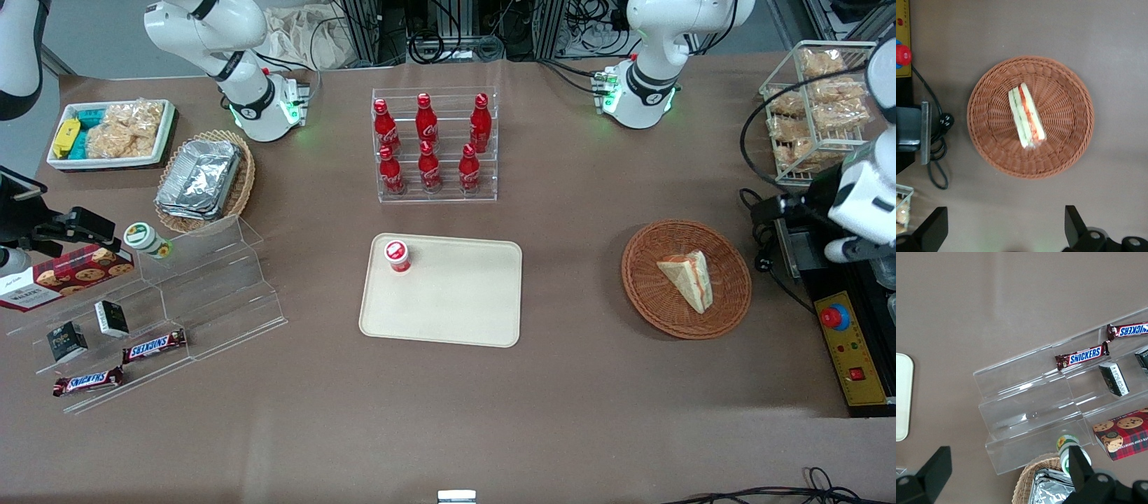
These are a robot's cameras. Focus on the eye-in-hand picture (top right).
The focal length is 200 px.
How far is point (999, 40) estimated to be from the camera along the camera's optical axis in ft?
1.558

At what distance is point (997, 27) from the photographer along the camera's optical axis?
18.45 inches

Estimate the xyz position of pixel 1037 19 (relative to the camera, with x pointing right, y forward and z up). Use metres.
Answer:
(0.034, 0.455, 0.239)

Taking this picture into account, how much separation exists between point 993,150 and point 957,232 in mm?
325

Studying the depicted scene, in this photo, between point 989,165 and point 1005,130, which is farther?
point 989,165

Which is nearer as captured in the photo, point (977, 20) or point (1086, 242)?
point (1086, 242)

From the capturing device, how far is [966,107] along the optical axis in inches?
20.70

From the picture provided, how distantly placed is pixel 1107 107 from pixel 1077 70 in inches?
4.75

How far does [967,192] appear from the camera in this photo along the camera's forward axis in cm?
59.8

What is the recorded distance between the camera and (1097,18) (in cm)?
44.2

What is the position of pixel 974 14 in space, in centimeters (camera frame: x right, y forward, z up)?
(-10.5, 46.6, 25.0)

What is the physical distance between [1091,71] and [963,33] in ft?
1.015

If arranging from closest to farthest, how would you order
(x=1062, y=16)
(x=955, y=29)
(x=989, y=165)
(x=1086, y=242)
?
(x=1086, y=242)
(x=1062, y=16)
(x=955, y=29)
(x=989, y=165)

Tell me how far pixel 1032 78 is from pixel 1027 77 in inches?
0.52

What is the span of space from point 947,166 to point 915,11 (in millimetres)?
385

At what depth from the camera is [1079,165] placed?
1.775 feet

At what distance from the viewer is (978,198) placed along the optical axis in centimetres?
59.9

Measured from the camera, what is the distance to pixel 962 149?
1.838 feet

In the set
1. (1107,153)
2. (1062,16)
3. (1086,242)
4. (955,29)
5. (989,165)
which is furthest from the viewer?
(989,165)

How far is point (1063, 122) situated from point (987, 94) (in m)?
0.194

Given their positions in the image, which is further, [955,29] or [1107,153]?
[1107,153]

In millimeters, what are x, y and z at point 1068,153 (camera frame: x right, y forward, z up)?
(115, 494, -67)

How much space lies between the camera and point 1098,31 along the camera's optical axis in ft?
1.474
